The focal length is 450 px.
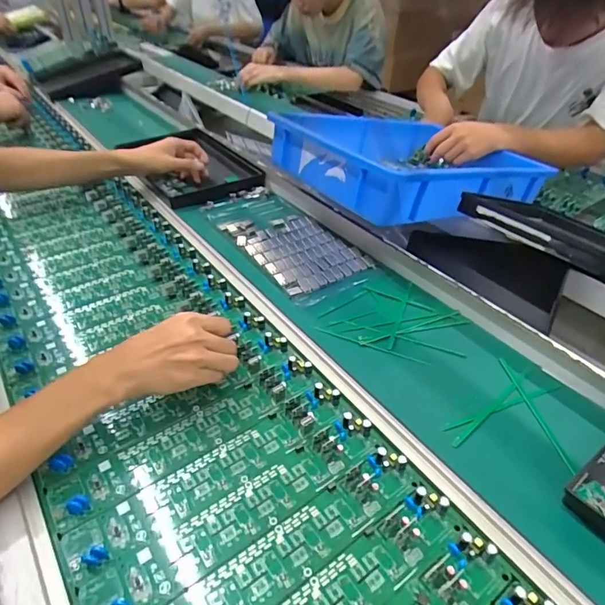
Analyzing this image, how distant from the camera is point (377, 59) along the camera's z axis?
1480mm

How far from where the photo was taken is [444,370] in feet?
1.665

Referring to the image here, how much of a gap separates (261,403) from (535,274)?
40.2 cm

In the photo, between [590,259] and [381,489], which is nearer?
[381,489]

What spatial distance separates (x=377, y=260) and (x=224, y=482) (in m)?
0.394

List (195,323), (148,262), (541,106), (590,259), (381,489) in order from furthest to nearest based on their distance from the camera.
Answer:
(541,106)
(148,262)
(590,259)
(195,323)
(381,489)

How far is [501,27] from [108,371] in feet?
3.565

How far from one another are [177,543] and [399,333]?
1.090 feet

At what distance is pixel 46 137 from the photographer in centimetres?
110.6

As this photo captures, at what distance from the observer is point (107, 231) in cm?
74.4

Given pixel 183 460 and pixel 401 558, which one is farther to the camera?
pixel 183 460

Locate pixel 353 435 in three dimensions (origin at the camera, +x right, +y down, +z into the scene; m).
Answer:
(0.051, 0.133, 0.446)

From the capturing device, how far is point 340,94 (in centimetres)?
149.5

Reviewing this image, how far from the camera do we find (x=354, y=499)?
0.398 m

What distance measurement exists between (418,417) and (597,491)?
0.521 feet

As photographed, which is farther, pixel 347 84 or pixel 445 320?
pixel 347 84

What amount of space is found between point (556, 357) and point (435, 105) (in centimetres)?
73.7

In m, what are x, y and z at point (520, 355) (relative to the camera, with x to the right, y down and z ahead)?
(0.258, 0.063, 0.527)

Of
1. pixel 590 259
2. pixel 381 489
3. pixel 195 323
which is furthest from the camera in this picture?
pixel 590 259

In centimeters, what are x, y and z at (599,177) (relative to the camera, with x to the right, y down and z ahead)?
(64.7, -27.1, 97.0)

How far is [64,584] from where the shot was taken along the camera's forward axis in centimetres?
33.9

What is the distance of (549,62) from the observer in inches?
37.60

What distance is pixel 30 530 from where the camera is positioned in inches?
14.20
